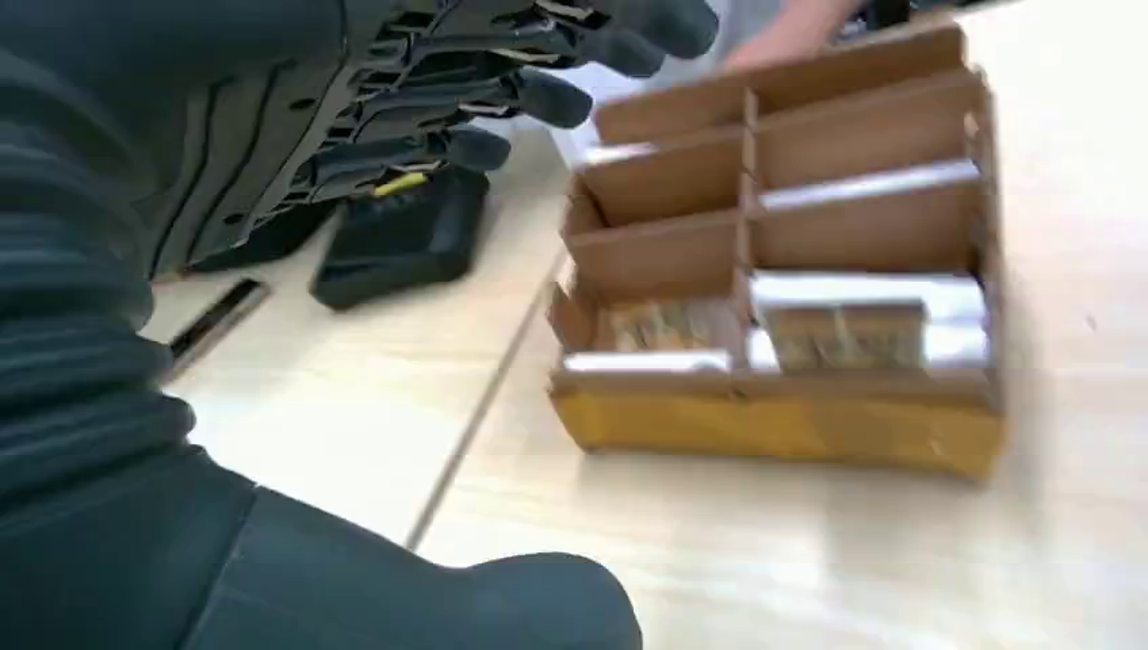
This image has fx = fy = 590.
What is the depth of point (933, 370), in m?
0.239
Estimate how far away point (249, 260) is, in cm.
78.7
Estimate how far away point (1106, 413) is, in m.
0.259
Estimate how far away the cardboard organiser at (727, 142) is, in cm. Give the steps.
Physical size ≈ 20.1 cm
Edge pixels: (777, 67), (777, 457)
Size in pixels = 457 - 67 = 390 px
Depth = focal length · physical size / size in pixels = 590 · 20.1 / 390 = 30.4 cm
